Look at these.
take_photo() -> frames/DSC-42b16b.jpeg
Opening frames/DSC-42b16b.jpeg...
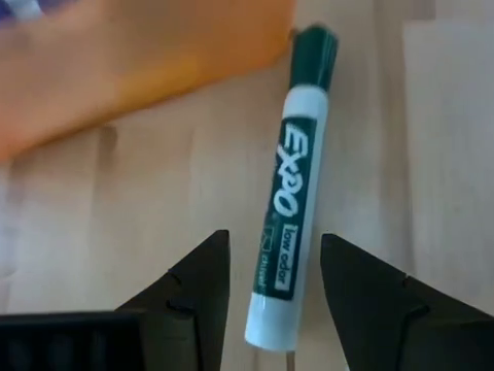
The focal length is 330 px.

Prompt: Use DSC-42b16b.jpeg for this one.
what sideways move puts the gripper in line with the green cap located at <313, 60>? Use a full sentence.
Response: In the left-right direction, the green cap located at <313, 60> is displaced from the claw by 15 millimeters to the right.

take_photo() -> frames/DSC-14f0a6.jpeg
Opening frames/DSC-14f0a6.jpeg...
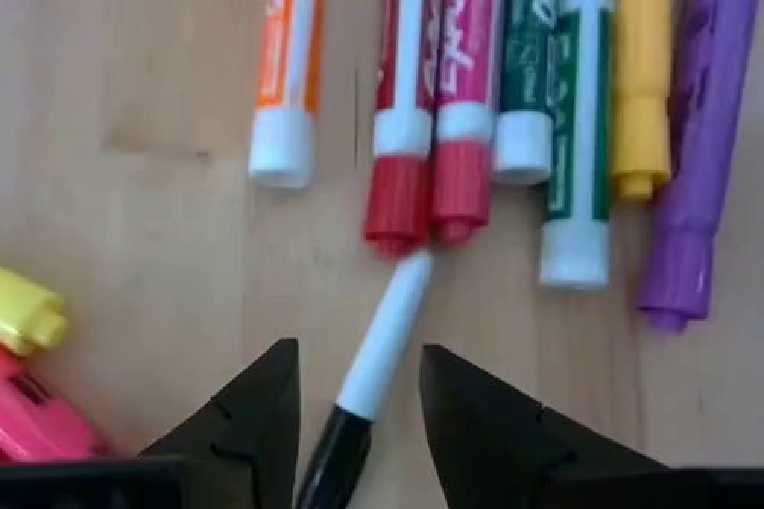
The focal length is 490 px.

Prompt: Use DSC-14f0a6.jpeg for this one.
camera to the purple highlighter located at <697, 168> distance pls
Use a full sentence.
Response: Seen from the camera, the purple highlighter located at <697, 168> lies at a depth of 148 millimeters.

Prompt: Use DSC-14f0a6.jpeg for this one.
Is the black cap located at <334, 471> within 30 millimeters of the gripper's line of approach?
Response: Nope.

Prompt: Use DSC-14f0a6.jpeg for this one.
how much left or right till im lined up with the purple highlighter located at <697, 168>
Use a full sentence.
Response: The side-to-side move that centers the gripper on the purple highlighter located at <697, 168> is 104 millimeters to the right.

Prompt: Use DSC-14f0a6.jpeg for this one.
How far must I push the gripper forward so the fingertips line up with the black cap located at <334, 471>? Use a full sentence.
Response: The approach depth from the fingertips to the black cap located at <334, 471> is about 17 millimeters.

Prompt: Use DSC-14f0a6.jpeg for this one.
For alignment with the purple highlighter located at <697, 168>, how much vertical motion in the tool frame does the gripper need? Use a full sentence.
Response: For the arm to point straight at the purple highlighter located at <697, 168>, its up/down shift in the gripper's own frame is 36 millimeters up.

